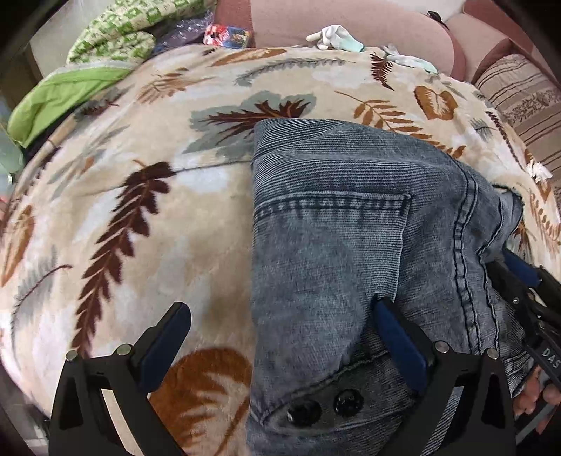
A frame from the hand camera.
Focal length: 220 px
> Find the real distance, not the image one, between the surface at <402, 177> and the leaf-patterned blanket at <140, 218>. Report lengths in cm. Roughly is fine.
18 cm or so.
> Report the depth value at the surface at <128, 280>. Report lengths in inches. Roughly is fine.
I'd say 5 in.
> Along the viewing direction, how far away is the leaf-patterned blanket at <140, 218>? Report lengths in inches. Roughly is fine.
The camera is 6 in from the leaf-patterned blanket at <140, 218>.
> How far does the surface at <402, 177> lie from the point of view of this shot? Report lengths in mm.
I'd estimate 94 mm.
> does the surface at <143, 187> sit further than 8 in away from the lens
no
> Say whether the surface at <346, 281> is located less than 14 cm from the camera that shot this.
yes
